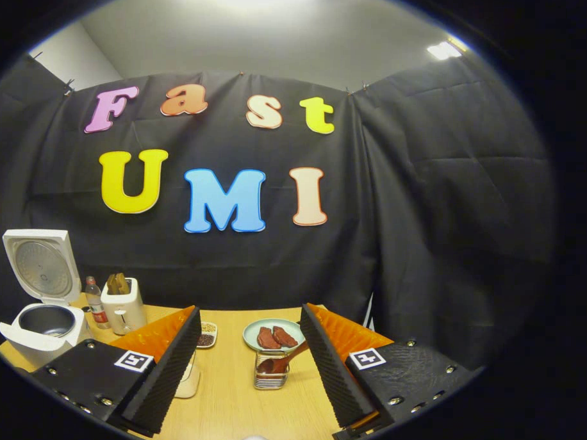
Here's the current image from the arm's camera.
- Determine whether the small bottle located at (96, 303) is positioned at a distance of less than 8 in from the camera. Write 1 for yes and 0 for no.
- 0
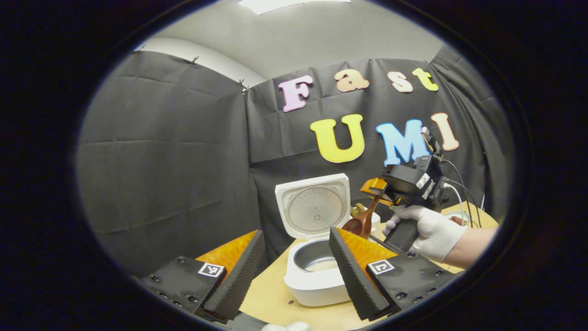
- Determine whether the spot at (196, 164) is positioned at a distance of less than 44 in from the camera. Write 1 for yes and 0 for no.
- 1
